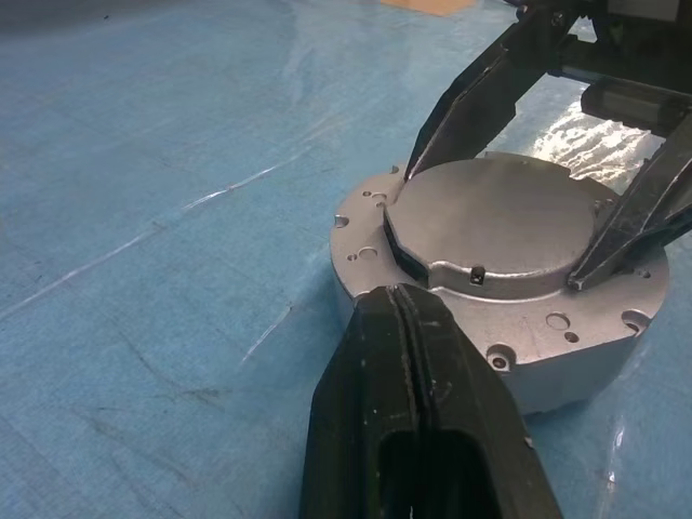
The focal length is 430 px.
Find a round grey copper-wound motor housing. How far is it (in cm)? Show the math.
Position in the image: (491, 231)
Edges: (354, 192), (638, 337)
Size in the image = sqrt((638 - 354)^2 + (337 - 192)^2) = 319 px
Actual size ≈ 9.0 cm
Distance = focal length * actual size / size in the image = 430 * 9.0 / 319 = 12.1 cm
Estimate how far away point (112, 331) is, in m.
0.139
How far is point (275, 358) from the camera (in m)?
0.135
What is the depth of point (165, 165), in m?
0.211
